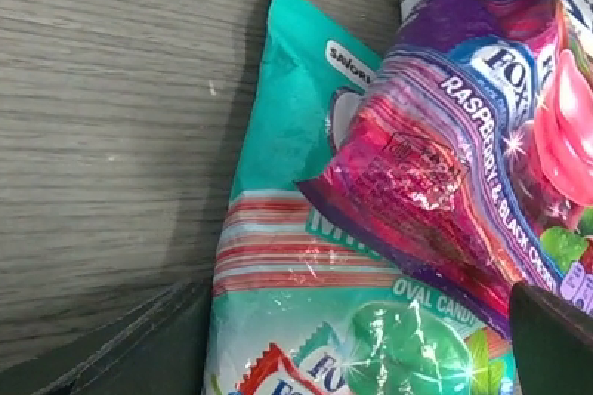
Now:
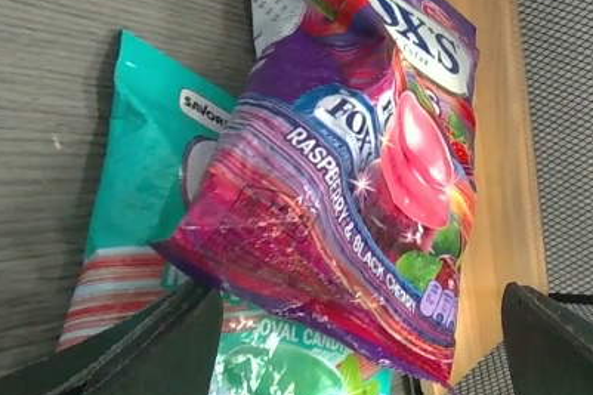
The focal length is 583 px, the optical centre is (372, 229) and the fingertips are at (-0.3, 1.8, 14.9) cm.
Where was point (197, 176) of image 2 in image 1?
[344, 124]
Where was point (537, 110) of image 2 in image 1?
out of view
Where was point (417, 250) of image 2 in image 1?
[562, 227]
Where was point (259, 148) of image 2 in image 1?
[411, 96]
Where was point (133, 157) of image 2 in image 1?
[282, 101]
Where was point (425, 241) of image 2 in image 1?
[571, 219]
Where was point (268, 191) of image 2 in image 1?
[419, 139]
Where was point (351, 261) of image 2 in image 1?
[496, 226]
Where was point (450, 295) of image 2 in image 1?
out of view
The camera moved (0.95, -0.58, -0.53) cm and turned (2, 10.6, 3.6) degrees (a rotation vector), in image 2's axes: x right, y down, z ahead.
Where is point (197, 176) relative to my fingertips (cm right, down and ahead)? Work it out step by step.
Same point in image 1: (344, 124)
Lens distortion: small
Corrected for the turn = (344, 124) rotated by (-2, -10.6, -3.6) degrees = (228, 148)
Shift in x = 228 - 197 = 31 px
Pixels from centre = 228 - 372 = -144 px
Depth = (focal length · move right - pixels from centre · move ahead) / shift = (583 · 0.95 - (-144) · (-0.53)) / 31 = (553.85 - 76.32) / 31 = 477.53 / 31 = 15.4 cm
Right of the camera = (x - centre x) · depth / focal length = (197 - 372) · 15.4 / 583 = -4.6 cm
Down from the camera = (y - centre y) · depth / focal length = (176 - 229) · 15.4 / 583 = -1.4 cm
Offset = (right, down, depth) - fingertips = (-4.6, -1.4, 15.4) - (-0.3, 1.8, 14.9) = (-4.3, -3.2, 0.5) cm
Between the fingers? no
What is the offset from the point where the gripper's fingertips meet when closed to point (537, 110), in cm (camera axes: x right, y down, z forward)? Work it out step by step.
Same point in image 1: out of view, so can't triangulate
Depth by eye ≈ 36.1 cm
Right of the camera = (x - centre x) · depth / focal length = (537 - 372) · 36.1 / 583 = 10.2 cm
Down from the camera = (y - centre y) · depth / focal length = (110 - 229) · 36.1 / 583 = -7.4 cm
Offset = (right, down, depth) - fingertips = (10.2, -7.4, 36.1) - (-0.3, 1.8, 14.9) = (10.5, -9.2, 21.2) cm
Between the fingers? no
